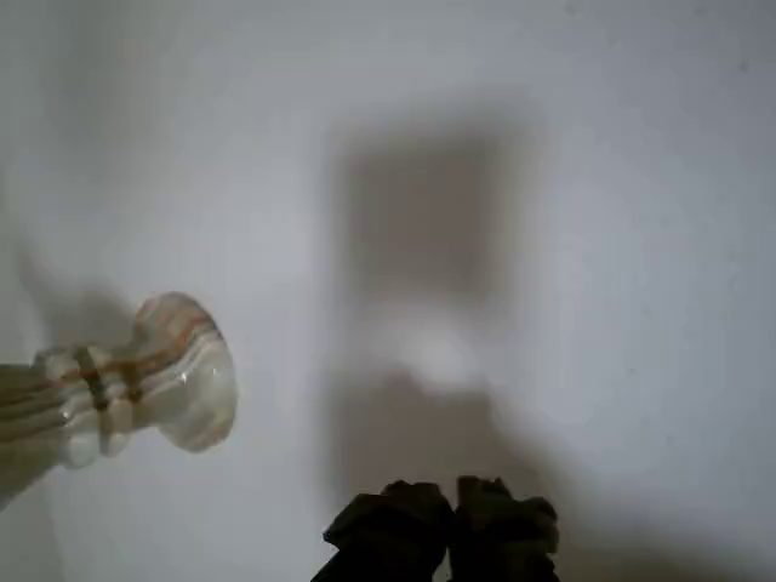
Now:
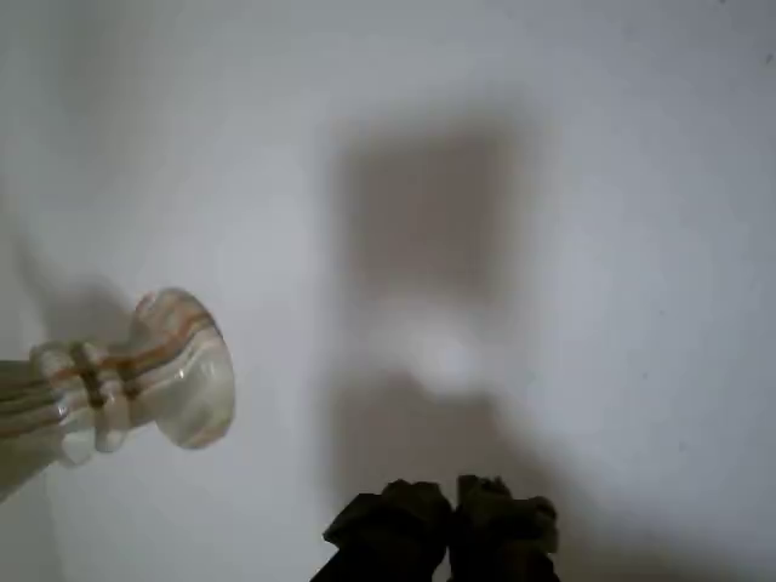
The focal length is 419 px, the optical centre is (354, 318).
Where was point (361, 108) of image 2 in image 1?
[359, 114]
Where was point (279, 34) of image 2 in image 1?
[278, 42]
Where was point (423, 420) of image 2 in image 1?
[422, 419]
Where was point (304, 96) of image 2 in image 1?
[303, 102]
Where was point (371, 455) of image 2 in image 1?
[371, 454]
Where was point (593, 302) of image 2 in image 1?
[586, 302]
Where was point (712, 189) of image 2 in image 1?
[700, 192]
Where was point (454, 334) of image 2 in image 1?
[451, 334]
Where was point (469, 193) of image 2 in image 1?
[465, 197]
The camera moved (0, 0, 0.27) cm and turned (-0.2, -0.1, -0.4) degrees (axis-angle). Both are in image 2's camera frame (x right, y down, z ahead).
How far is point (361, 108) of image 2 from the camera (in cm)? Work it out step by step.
Match in image 1: (359, 114)
Lens distortion: small
Corrected for the turn = (359, 114) rotated by (0.2, 0.1, 0.4) degrees = (361, 112)
Parallax in y = 112 - 108 = 4 px, too small to triangulate
Depth by eye ≈ 13.0 cm
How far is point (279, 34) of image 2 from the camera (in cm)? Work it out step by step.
Match in image 1: (278, 42)
Lens distortion: small
Corrected for the turn = (278, 42) rotated by (0.2, 0.1, 0.4) degrees = (281, 39)
Parallax in y = 39 - 34 = 5 px, too small to triangulate
Depth by eye ≈ 14.2 cm
